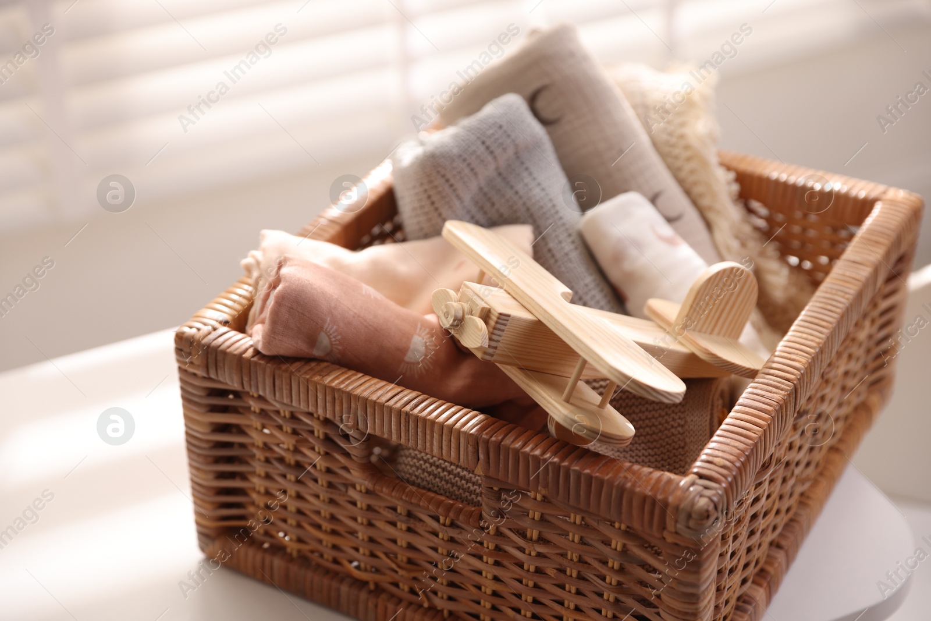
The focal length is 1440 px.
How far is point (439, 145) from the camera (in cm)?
78.4
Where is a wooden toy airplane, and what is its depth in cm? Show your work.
Location: (591, 335)
Opposite edges: (435, 310), (761, 363)
Span in the image = √((761 − 435)² + (363 − 310)²) = 330 px
True span ≈ 15.0 cm
Distance from the camera = focal length × true span ÷ span in the image = 1440 × 15.0 ÷ 330 = 65.5 cm
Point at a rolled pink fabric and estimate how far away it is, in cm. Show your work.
Location: (375, 339)
Opposite edges: (263, 291), (536, 417)
Span in the image = √((536 − 263)² + (417 − 291)²) = 301 px
True span ≈ 14.5 cm
Distance from the camera = focal length × true span ÷ span in the image = 1440 × 14.5 ÷ 301 = 69.4 cm
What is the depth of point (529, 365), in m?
0.655
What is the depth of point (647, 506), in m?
0.603
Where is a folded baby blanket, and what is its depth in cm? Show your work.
Location: (382, 263)
Opposite edges: (242, 263), (533, 252)
Span in the image = √((533 − 242)² + (263 − 252)²) = 291 px
True span ≈ 15.4 cm
Distance from the camera = focal length × true span ÷ span in the image = 1440 × 15.4 ÷ 291 = 76.2 cm
